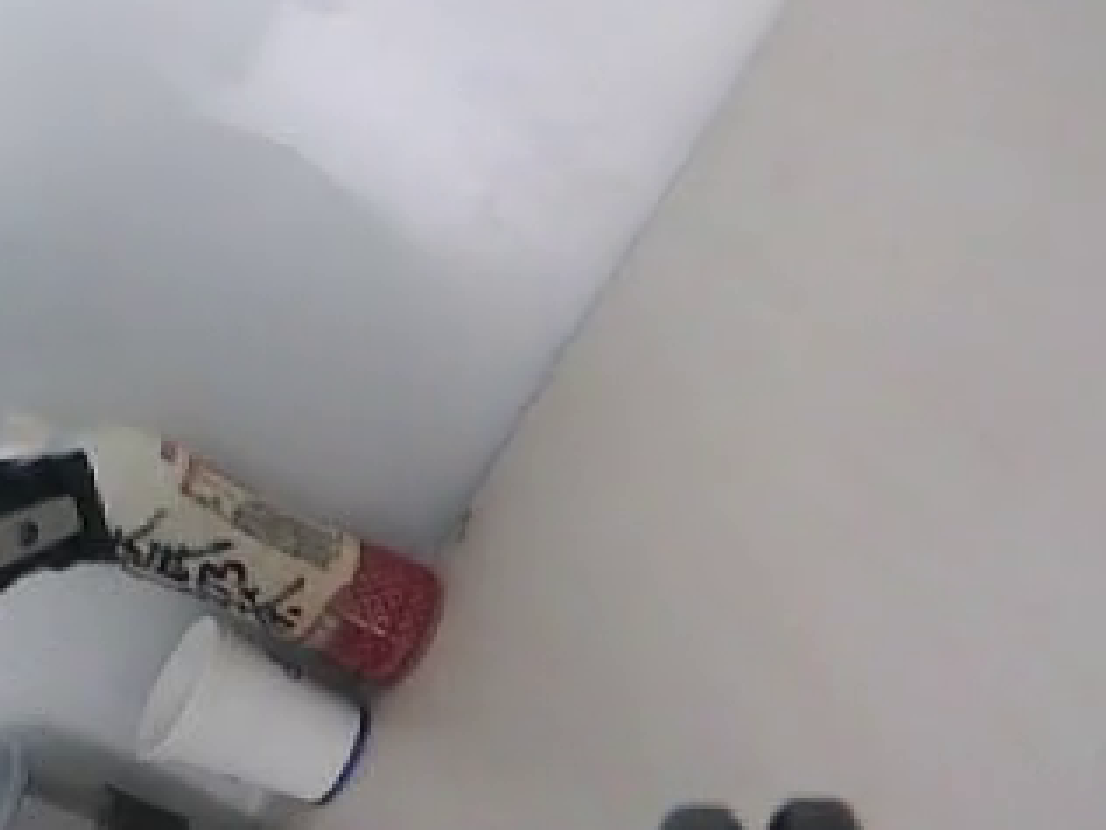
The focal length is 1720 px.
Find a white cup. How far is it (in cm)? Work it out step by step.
Position in the image: (246, 716)
Edges: (158, 676), (341, 787)
Size in the image = sqrt((341 - 158)**2 + (787 - 676)**2) = 214 px
Real size ~ 10.6 cm
Distance from the camera = focal length * real size / size in the image = 1720 * 10.6 / 214 = 85.2 cm
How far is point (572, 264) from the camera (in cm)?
91.5
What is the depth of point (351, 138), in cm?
84.7
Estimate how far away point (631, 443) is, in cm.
79.7
